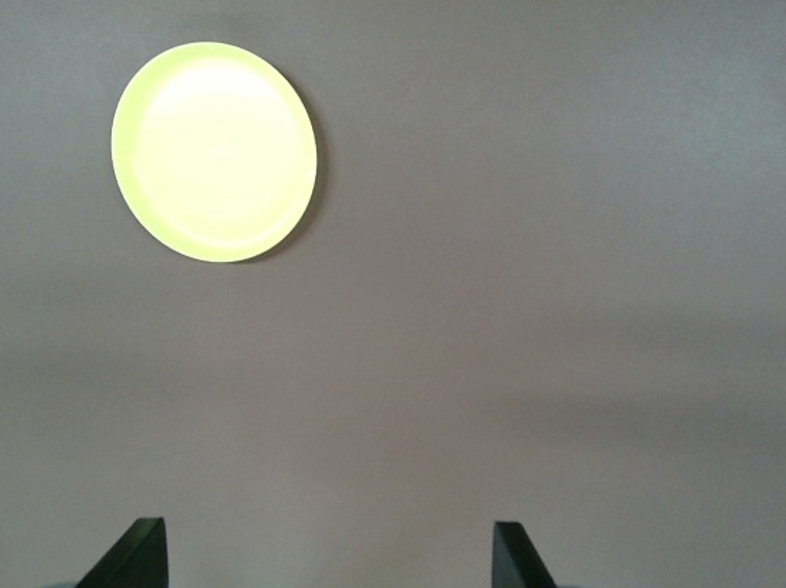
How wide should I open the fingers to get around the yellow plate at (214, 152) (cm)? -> 18.5 cm.
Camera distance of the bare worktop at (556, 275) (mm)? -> 505 mm.
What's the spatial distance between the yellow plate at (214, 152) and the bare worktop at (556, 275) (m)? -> 0.329 m.
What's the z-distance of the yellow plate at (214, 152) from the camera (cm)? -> 49.7 cm.
